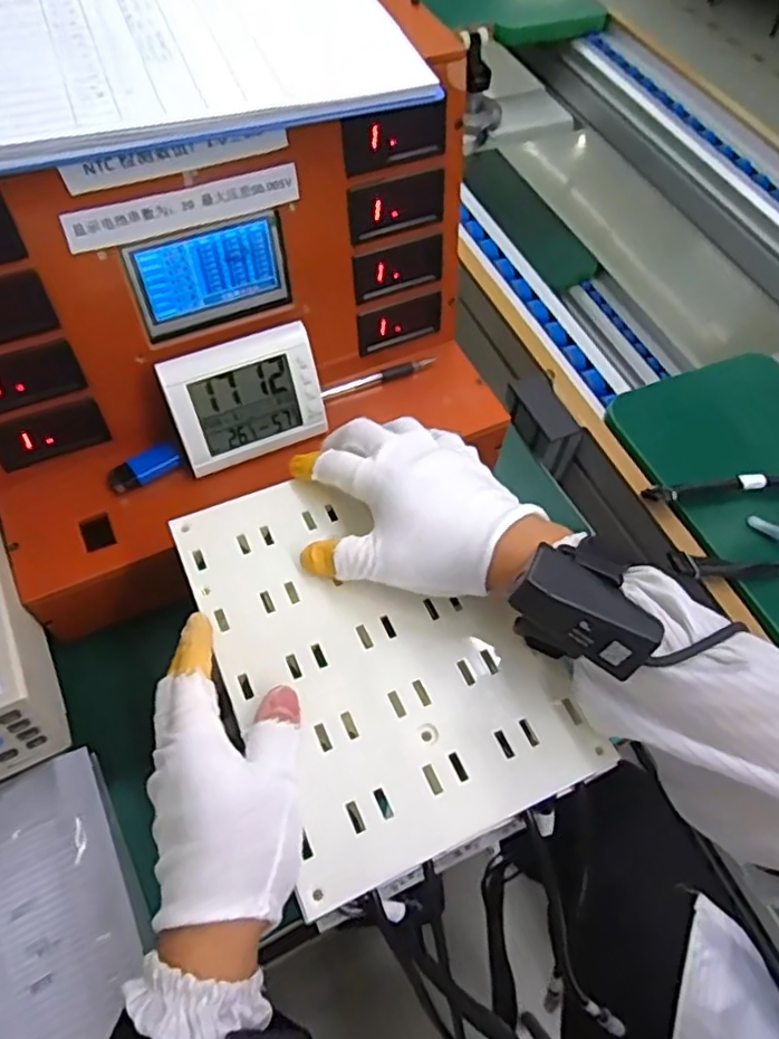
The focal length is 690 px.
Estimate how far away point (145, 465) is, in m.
0.523
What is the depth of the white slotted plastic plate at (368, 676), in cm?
39.1
